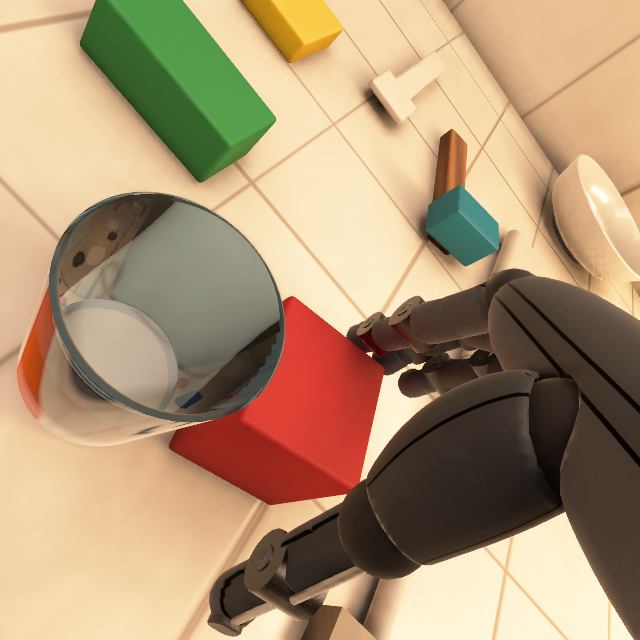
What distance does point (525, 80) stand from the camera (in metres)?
0.569

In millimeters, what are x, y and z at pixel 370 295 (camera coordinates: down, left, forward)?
(-14, -29, 273)

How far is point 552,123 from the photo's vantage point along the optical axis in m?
0.582

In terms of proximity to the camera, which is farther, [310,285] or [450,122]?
[450,122]

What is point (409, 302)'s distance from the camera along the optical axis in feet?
0.504

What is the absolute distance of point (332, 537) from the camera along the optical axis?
3.80 inches

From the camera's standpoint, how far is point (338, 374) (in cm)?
16.4

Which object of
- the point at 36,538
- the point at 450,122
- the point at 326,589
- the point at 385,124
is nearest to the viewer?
the point at 326,589

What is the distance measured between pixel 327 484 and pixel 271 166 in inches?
6.83

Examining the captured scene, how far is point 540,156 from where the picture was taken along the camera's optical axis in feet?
1.936

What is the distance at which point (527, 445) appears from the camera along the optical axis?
0.237ft

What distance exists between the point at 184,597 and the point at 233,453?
0.162 feet

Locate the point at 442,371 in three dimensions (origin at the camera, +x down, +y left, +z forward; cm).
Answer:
(1.9, -4.5, 17.5)

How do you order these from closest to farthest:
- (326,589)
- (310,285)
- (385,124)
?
1. (326,589)
2. (310,285)
3. (385,124)

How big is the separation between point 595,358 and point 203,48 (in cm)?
20.6

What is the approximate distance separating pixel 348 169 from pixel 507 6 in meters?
0.393

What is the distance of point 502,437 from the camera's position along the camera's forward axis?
0.241 feet

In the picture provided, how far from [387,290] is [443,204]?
82 millimetres

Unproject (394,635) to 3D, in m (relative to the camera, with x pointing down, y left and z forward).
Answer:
(0.121, -0.028, 0.183)

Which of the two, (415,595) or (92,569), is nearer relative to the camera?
(92,569)

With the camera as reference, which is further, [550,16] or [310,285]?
[550,16]

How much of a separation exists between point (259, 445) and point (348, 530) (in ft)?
0.187

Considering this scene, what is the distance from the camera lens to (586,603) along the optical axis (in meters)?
0.276
